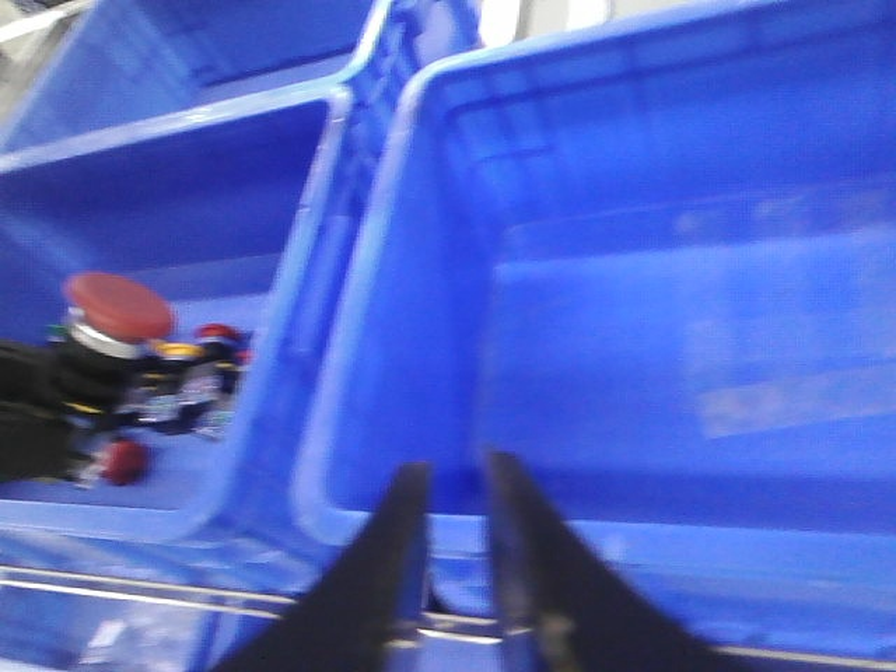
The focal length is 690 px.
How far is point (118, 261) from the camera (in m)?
0.73
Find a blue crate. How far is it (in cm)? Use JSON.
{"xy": [144, 59], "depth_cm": 84.7}
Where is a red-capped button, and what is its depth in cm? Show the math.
Position in the image: (122, 308)
Edges: (105, 333), (132, 280)
Span in the image = √((132 - 105)² + (333 - 280)²) = 59 px
Actual span ≈ 2.3 cm
Distance from the camera = focal length · actual span / span in the image = 690 · 2.3 / 59 = 26.9 cm
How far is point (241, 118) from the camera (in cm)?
52.4
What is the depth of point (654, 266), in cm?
50.5
